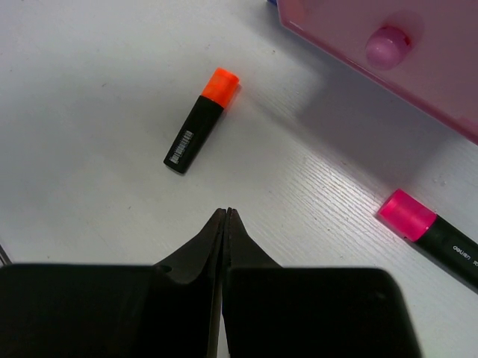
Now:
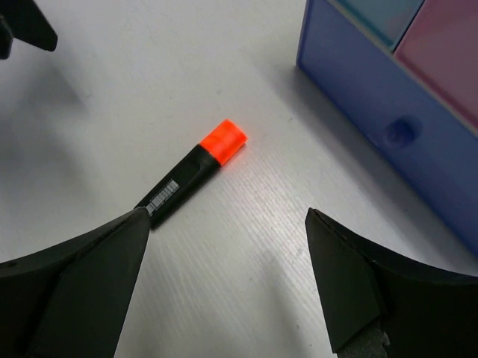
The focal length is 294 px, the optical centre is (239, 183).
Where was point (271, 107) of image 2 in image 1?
[254, 46]
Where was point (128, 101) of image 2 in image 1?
[135, 78]
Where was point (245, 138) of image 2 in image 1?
[237, 79]
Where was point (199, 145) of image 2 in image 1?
[201, 96]
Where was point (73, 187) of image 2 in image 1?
[114, 159]
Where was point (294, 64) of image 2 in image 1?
[266, 1]
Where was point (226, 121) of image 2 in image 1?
[218, 69]
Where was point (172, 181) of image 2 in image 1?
[186, 131]
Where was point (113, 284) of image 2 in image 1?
on the gripper
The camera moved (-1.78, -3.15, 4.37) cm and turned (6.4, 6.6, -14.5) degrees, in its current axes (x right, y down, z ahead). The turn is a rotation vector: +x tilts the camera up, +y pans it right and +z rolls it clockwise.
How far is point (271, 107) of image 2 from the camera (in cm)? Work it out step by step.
Same point in image 1: (254, 46)
Lens distortion: small
With the camera's turn undone = (254, 46) rotated by (-6.4, -6.6, 14.5) degrees = (249, 88)
Parallax in x = 249 - 271 = -22 px
Pixels from centre = 249 - 239 = 10 px
Depth = (focal length × move right - pixels from centre × move ahead) / parallax = (294 × (-1.78) - 10 × 4.37) / (-22) = (-523.32 - 43.7) / (-22) = -567.02 / (-22) = 25.8 cm
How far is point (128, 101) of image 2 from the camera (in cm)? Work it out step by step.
Same point in image 1: (135, 78)
Lens distortion: small
With the camera's turn undone = (135, 78) rotated by (-6.4, -6.6, 14.5) degrees = (127, 83)
Parallax in y = 83 - 101 = -18 px
Pixels from centre = 83 - 183 = -100 px
Depth = (focal length × move down - pixels from centre × move ahead) / parallax = (294 × (-3.15) - (-100) × 4.37) / (-18) = (-926.1 - (-437)) / (-18) = -489.1 / (-18) = 27.2 cm
